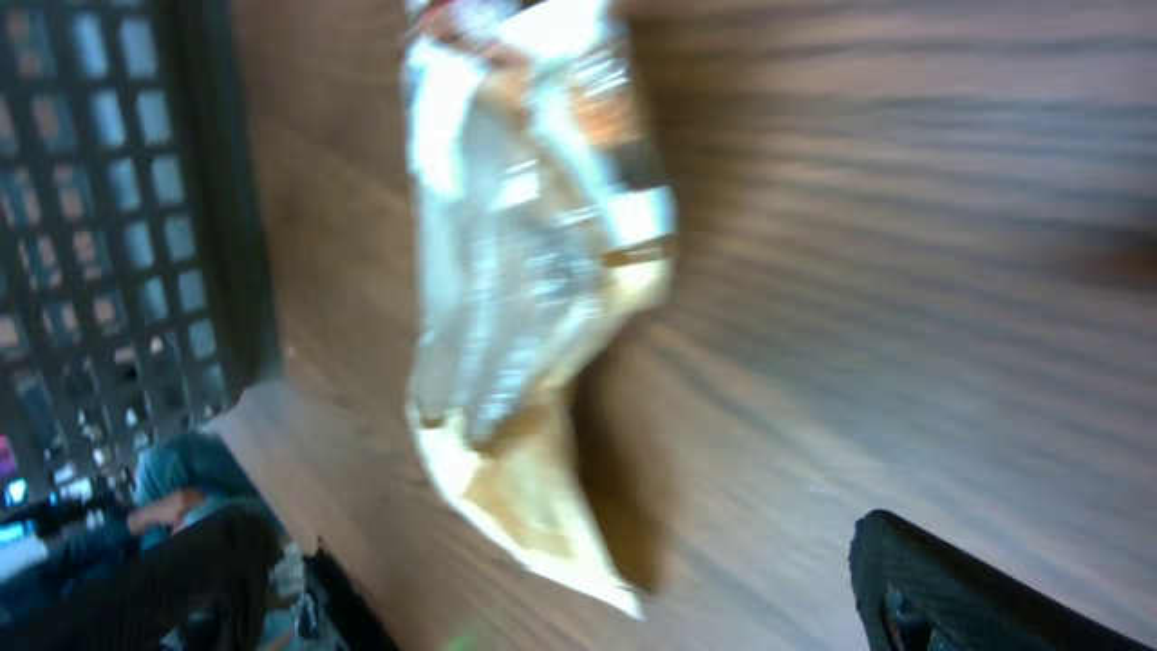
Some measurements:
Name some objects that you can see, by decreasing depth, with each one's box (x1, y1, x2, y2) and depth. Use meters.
- gray plastic basket: [0, 0, 268, 508], 0.351 m
- clear plastic wrapper: [405, 0, 674, 617], 0.159 m

